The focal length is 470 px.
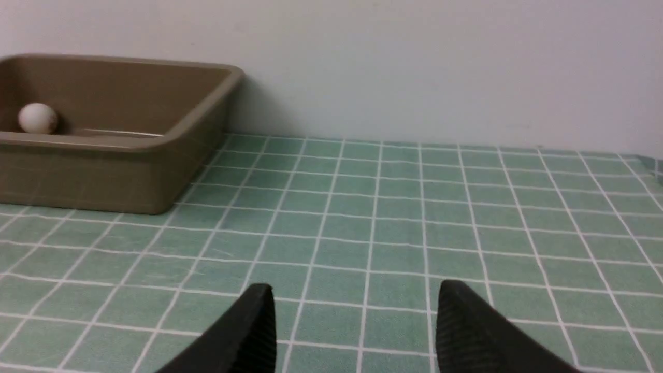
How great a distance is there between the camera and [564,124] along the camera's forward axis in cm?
57.4

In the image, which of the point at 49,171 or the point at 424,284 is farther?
the point at 49,171

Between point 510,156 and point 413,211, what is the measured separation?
17.9 cm

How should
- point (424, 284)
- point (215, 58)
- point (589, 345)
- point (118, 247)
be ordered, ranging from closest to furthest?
point (589, 345), point (424, 284), point (118, 247), point (215, 58)

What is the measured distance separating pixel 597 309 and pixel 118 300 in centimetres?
36.3

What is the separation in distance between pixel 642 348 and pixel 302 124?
43.1 centimetres

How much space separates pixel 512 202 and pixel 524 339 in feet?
1.377

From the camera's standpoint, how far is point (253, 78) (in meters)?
0.581

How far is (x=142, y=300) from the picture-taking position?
360 mm

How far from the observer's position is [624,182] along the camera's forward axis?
51.7 centimetres

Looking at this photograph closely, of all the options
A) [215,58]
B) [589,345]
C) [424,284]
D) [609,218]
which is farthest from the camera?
[215,58]

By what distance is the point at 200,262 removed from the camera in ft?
1.308

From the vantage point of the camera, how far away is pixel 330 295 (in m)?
0.367

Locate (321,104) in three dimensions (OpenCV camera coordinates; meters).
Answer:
(-0.025, -0.113, 0.591)

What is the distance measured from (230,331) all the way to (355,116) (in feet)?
1.714

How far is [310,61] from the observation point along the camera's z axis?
22.12 inches

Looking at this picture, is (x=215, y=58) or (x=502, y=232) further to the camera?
(x=215, y=58)

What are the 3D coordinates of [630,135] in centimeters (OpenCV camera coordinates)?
(35.1, -7.2, 57.4)

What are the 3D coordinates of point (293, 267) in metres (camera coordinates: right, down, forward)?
(-0.040, 0.061, 0.395)

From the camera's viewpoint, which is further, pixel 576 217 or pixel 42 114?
pixel 42 114

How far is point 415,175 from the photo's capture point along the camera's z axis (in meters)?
0.529

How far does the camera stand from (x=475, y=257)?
0.407 m

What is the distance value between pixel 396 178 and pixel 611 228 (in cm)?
21.5
